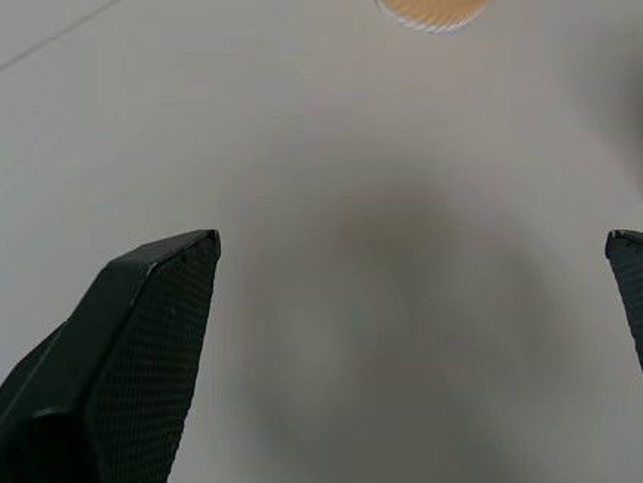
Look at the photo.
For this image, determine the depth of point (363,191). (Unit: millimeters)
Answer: Roughly 214 millimeters from the viewpoint.
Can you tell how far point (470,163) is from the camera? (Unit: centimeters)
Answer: Maybe 21.7 centimeters.
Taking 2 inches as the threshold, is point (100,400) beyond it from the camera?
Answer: Yes
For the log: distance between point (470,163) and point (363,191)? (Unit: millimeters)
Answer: About 42 millimeters.
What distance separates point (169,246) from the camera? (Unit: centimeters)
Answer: Its depth is about 9.1 centimeters.
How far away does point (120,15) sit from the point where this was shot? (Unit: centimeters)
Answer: That's 26.2 centimeters.
